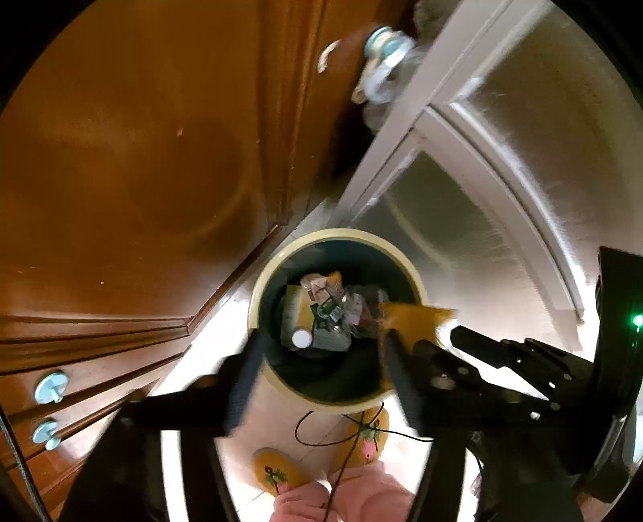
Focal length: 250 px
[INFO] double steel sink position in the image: Double steel sink not visible
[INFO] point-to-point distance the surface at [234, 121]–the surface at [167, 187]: 2.1 in
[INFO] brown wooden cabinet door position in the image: [141, 161]
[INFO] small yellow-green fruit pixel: Small yellow-green fruit not visible
